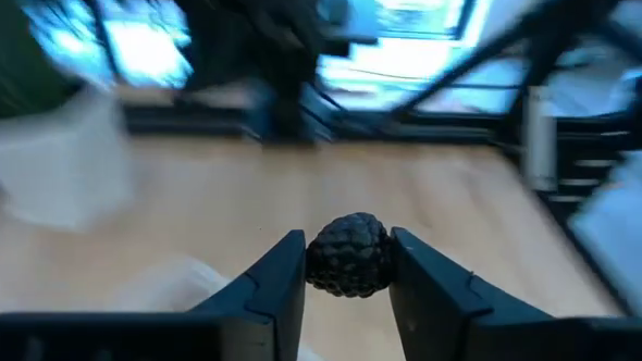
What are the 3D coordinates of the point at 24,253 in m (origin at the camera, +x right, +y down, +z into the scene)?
(-0.283, 0.070, 0.328)

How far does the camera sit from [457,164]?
506 millimetres

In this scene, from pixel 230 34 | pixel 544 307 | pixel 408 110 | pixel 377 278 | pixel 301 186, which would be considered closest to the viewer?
pixel 377 278

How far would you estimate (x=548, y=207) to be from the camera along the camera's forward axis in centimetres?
45.5

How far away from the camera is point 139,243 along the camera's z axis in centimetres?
34.9

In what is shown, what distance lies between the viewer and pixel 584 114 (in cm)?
44.6

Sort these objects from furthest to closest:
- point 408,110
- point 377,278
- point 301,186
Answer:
point 408,110, point 301,186, point 377,278

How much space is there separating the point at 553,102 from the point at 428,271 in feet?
1.615

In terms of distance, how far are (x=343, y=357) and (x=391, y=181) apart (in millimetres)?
237

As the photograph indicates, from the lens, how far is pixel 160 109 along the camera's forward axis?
0.502 metres

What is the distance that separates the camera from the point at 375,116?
1.742ft

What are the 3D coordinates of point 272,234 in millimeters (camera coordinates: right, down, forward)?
(-53, 58, 380)

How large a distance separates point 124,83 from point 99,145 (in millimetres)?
196

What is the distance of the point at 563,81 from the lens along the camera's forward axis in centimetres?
44.7

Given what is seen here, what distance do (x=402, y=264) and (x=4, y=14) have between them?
38.1 cm

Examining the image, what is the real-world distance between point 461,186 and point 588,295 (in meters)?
0.179

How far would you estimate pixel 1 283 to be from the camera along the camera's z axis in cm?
30.5

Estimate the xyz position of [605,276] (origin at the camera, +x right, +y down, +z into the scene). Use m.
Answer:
(0.308, 0.104, 0.380)

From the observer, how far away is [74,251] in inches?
13.15

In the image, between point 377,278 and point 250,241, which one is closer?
point 377,278

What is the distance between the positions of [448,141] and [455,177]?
0.081m

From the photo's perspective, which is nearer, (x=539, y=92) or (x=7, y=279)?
(x=7, y=279)

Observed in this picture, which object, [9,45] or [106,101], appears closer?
[9,45]
